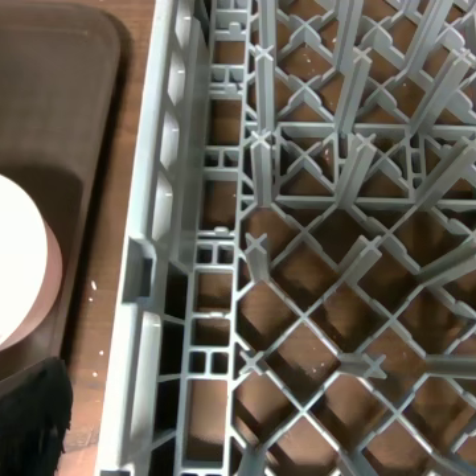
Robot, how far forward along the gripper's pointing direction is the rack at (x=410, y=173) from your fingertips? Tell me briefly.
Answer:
Approx. 21.0cm.
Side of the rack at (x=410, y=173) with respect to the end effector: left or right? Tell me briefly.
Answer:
Going by the photo, right.
